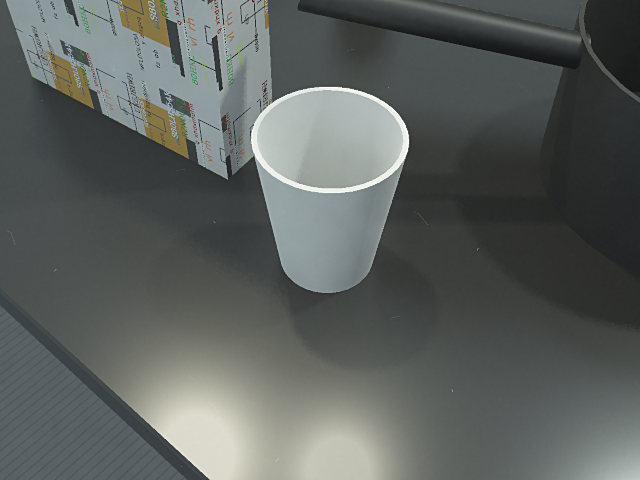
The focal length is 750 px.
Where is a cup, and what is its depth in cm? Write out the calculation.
Pixel: (328, 157)
Edge pixels: (317, 88), (364, 277)
Size in the image = sqrt((364 - 317)**2 + (277 - 88)**2) = 195 px
True size ~ 11.7 cm
Depth = focal length * true size / size in the image = 750 * 11.7 / 195 = 45.0 cm
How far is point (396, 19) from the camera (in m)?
0.428
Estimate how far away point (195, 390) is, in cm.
41.3
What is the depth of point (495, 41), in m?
0.435
